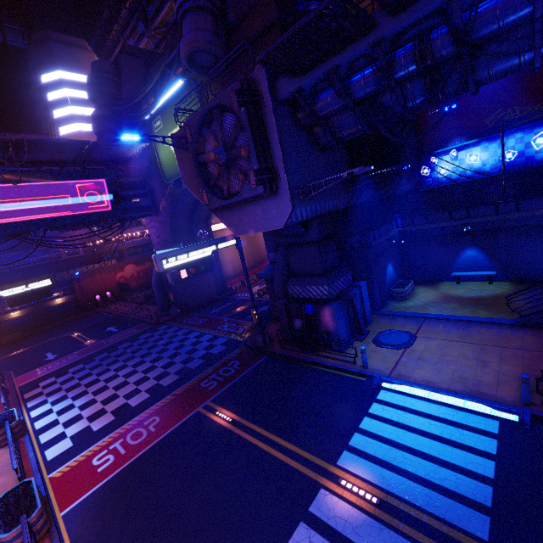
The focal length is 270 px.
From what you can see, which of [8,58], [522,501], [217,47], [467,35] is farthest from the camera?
[8,58]

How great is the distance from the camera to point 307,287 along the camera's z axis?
15.4 metres

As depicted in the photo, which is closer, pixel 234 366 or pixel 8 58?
pixel 234 366

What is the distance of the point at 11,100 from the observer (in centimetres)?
5950

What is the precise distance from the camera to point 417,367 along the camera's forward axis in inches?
469

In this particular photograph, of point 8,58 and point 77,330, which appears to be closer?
point 77,330

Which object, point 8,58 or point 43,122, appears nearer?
point 43,122

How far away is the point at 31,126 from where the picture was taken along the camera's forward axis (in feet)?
203

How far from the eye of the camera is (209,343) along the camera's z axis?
20047 mm

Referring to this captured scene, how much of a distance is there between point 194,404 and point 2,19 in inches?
3362

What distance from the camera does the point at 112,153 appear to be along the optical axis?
22719mm

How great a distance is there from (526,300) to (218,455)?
17.8 metres

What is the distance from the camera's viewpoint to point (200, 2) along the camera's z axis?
46.8 ft

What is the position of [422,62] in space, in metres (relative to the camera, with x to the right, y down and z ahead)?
(4.68, -6.50, 8.44)

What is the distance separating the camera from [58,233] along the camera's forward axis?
47531mm

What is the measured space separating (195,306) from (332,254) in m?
19.2

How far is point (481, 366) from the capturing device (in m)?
11.1

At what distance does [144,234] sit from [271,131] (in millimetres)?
44937

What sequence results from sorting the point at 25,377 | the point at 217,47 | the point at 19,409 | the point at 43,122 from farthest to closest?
the point at 43,122 > the point at 25,377 > the point at 19,409 > the point at 217,47

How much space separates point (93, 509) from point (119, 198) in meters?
23.2

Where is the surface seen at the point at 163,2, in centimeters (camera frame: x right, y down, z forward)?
(-1583, -3941, 3972)

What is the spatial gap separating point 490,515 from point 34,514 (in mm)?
12461

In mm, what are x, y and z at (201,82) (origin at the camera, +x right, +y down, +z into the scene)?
(-3273, -8827, 12695)
